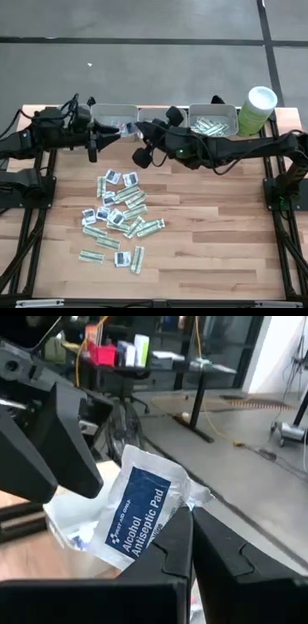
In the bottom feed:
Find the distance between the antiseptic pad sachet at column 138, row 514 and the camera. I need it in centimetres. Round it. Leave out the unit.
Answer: 12
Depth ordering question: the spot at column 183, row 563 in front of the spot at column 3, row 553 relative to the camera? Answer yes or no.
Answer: yes
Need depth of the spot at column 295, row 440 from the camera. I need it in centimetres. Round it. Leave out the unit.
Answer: 324
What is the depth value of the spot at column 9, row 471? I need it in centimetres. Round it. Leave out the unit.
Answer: 12
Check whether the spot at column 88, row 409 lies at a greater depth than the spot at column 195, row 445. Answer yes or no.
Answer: no
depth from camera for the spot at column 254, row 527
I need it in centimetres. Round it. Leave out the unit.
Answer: 193
